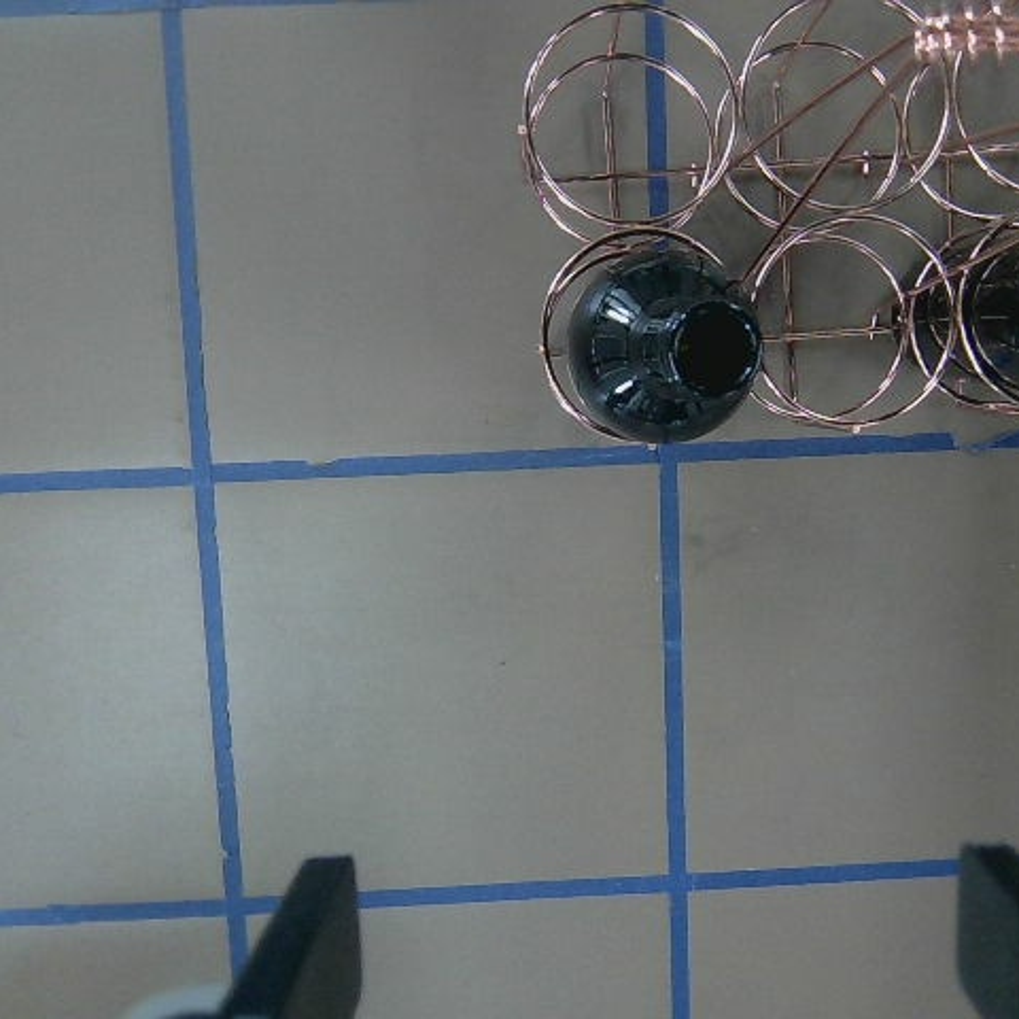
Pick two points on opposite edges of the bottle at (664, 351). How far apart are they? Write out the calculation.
Real size ≈ 7.2 cm
Edge pixels: (664, 251), (664, 442)
Apparent size = 442 − 251 = 191 px
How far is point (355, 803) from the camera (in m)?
0.535
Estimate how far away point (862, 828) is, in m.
0.547
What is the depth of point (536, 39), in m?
0.498
